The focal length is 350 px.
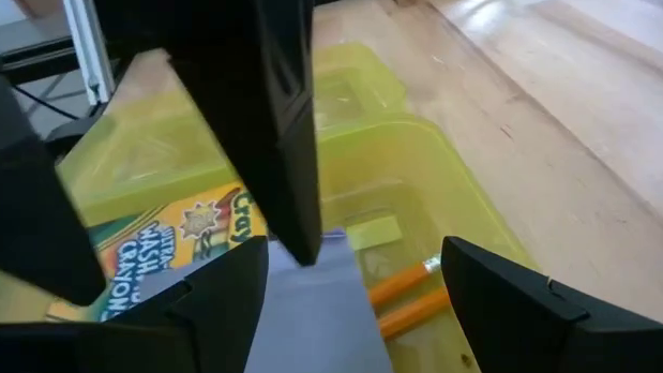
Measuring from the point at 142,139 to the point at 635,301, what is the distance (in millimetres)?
310

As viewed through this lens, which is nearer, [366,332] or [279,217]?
[279,217]

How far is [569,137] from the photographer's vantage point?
7.79 inches

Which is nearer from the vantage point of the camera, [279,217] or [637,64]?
[279,217]

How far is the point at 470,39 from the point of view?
0.962ft

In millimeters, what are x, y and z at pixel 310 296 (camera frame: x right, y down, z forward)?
(-7, 38, 122)

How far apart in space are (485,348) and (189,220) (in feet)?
0.446

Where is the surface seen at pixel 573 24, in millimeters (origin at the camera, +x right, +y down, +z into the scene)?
(193, -129, 280)

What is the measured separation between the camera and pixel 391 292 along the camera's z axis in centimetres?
14.3

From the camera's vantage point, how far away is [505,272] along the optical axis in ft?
0.262

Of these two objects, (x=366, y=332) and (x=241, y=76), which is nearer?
(x=241, y=76)

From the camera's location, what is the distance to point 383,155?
188mm

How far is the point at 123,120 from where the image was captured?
291 mm

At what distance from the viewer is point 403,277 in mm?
146

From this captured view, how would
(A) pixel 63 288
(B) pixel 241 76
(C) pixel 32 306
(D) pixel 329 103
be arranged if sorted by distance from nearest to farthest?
(B) pixel 241 76, (A) pixel 63 288, (C) pixel 32 306, (D) pixel 329 103

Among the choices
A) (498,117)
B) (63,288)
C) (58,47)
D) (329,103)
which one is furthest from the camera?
(58,47)

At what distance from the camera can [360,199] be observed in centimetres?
18.9

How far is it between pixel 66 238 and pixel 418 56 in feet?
0.883

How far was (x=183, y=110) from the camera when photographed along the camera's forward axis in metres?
0.294

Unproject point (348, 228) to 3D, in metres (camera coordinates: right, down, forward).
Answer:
(0.009, 0.022, 0.177)

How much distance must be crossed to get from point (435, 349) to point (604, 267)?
80mm

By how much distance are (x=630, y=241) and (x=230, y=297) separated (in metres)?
0.169

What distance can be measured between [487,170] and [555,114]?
0.065 meters
